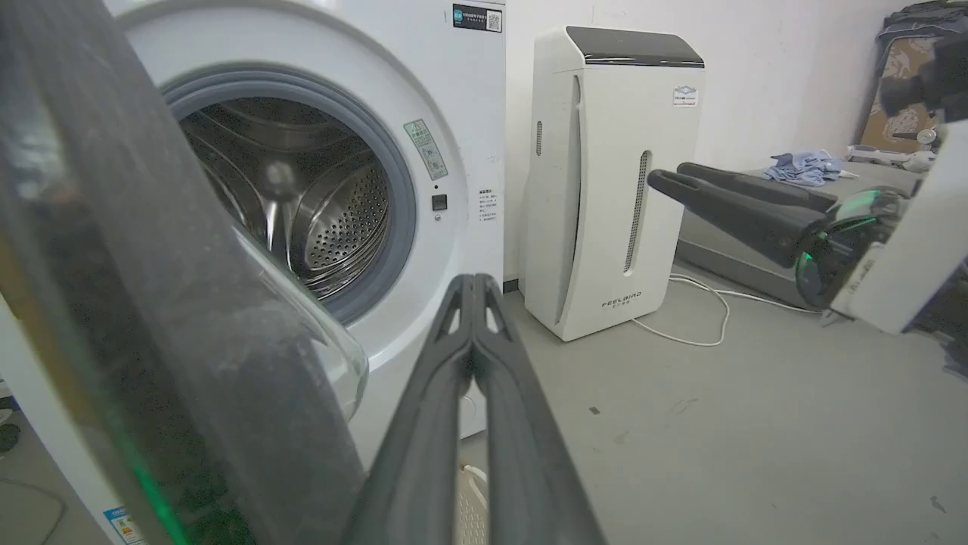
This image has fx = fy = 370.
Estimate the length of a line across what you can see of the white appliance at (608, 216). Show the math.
Real size ≈ 72.7 cm
Endpoints: (601, 329), (621, 30)
Apparent size = √((621 - 601)² + (329 - 30)²) = 300 px
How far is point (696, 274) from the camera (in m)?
1.370
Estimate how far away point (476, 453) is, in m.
0.686
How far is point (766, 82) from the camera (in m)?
1.386
